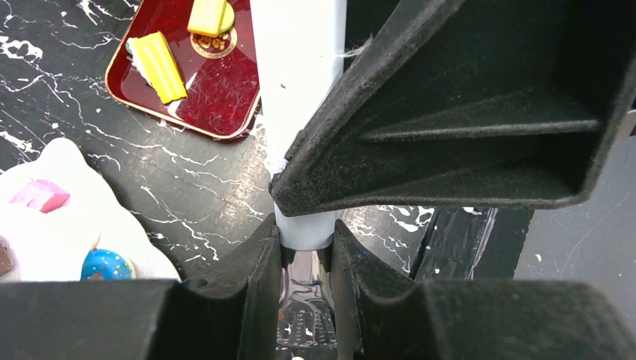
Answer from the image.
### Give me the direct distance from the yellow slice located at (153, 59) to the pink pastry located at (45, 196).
0.178 m

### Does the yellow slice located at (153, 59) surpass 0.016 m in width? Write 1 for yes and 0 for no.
1

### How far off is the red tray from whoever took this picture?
0.391 m

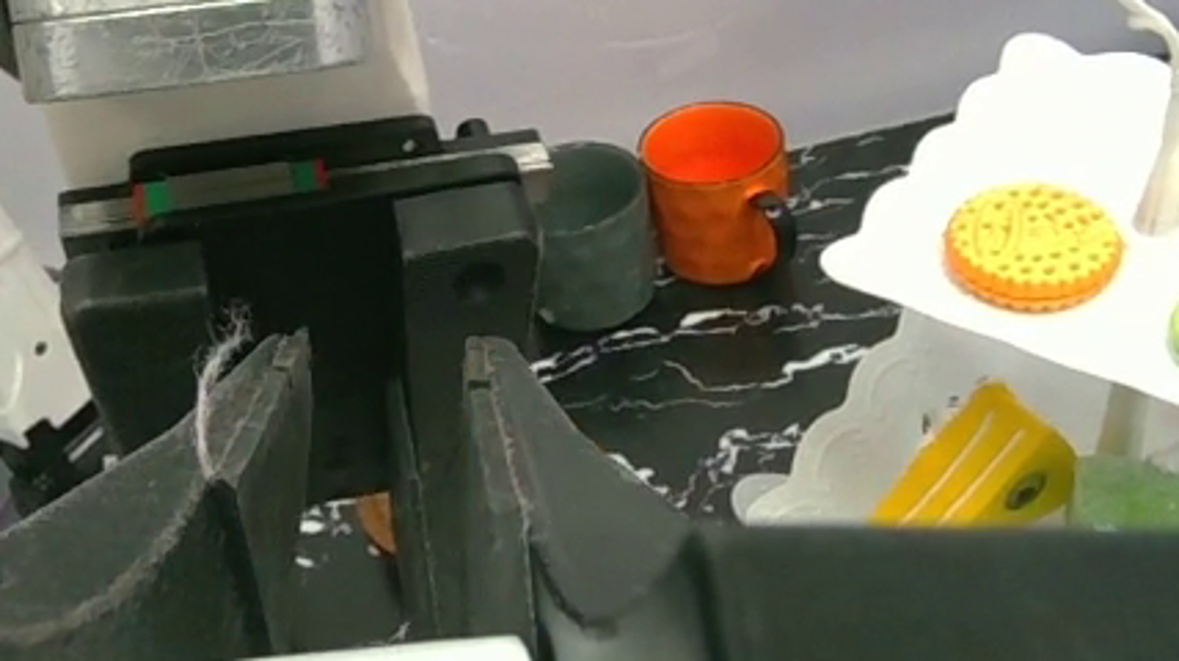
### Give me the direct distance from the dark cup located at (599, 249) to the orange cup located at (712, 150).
0.114 m

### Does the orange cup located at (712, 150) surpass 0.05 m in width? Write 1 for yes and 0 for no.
1

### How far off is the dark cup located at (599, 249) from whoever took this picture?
0.704 m

